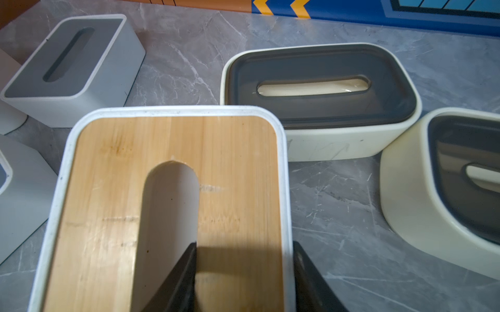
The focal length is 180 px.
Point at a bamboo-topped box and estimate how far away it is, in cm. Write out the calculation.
Position in the image: (176, 140)
Edge pixels: (51, 208), (289, 208)
Apparent span = 289 − 51 = 238 px
True span ≈ 13.1 cm
Distance from the camera = focal length × true span ÷ apparent span = 180 × 13.1 ÷ 238 = 9.9 cm
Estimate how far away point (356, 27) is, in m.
0.342
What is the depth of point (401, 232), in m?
0.169
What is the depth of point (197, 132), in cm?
10.7
